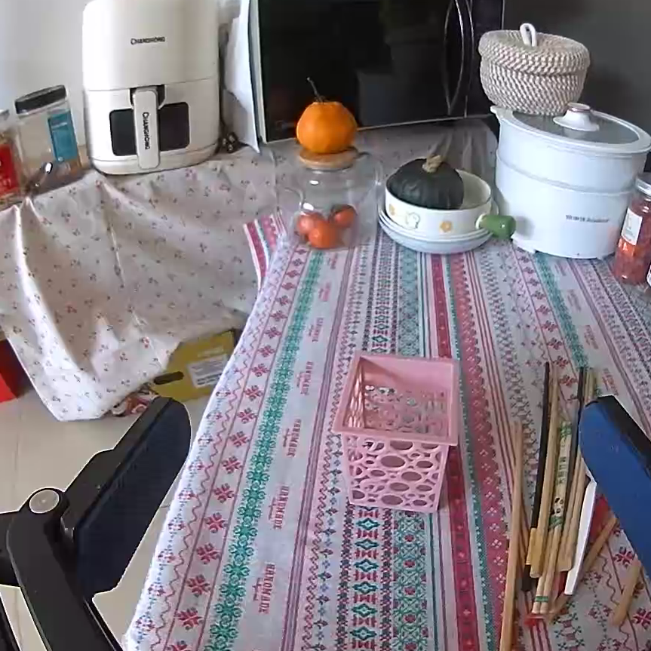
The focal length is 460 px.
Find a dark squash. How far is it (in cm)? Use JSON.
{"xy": [430, 181], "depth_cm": 61.2}
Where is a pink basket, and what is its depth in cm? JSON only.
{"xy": [400, 406], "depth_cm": 35.0}
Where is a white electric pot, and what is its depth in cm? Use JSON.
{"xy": [568, 171], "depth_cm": 55.3}
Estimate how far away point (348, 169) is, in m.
0.618
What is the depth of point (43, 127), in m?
0.545
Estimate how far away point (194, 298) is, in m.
0.773
